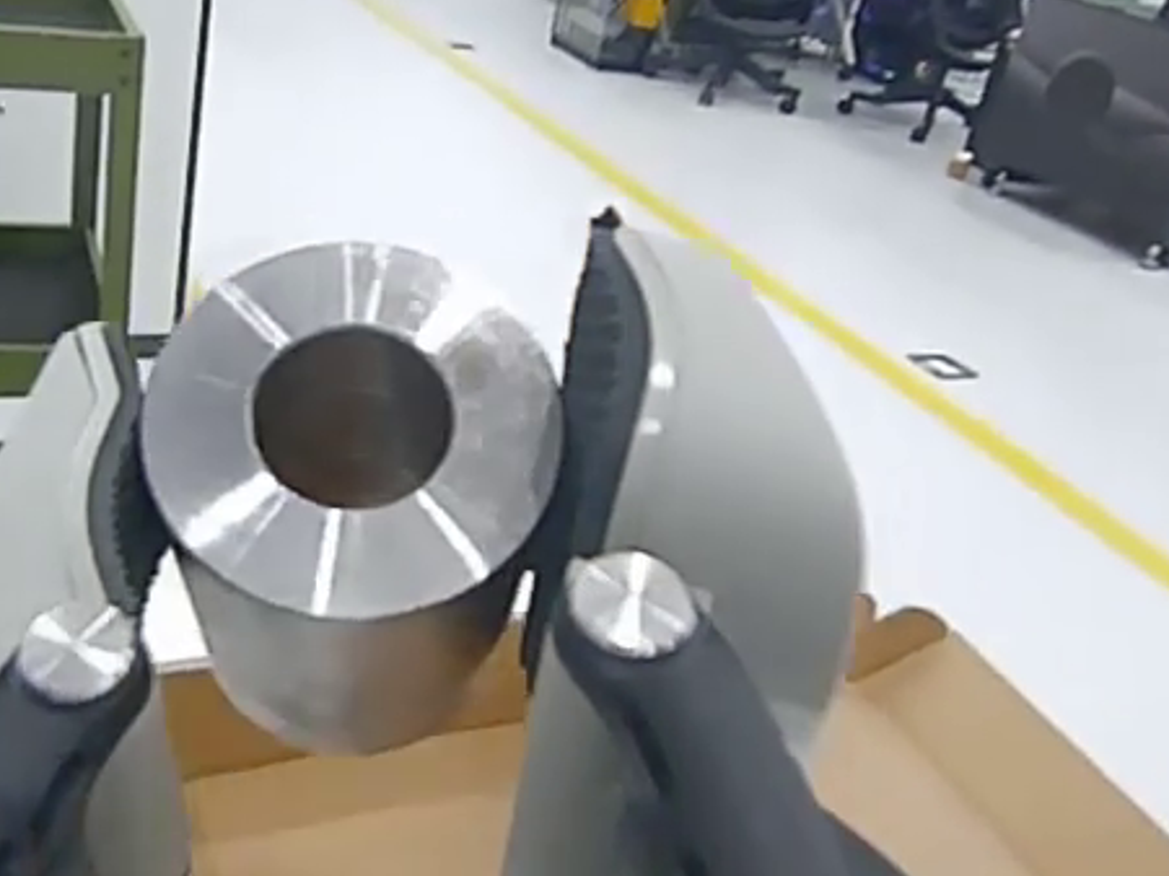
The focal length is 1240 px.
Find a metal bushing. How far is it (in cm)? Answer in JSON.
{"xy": [353, 436], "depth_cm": 12.1}
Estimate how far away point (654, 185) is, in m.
3.383
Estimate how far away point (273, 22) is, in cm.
450.3
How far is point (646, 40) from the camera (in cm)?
452.3
